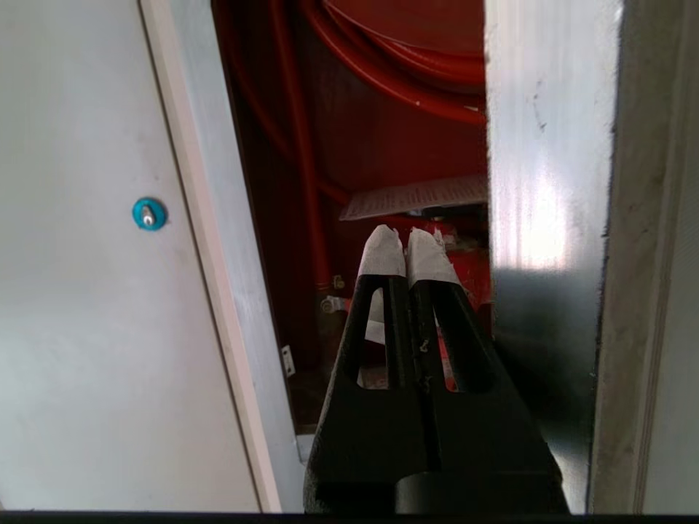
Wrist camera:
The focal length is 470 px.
### Check whether the distance from the camera to the card near <416, 199> is below 30 cm.
Options: No | Yes
No

### What depth would a depth sensor at the camera report for point <344, 76>?
Options: 211 cm | 60 cm | 112 cm | 398 cm
60 cm

### Give an estimate of the distance between the card near <416, 199> and point <116, 90>.
Options: 30 cm | 45 cm | 20 cm
45 cm

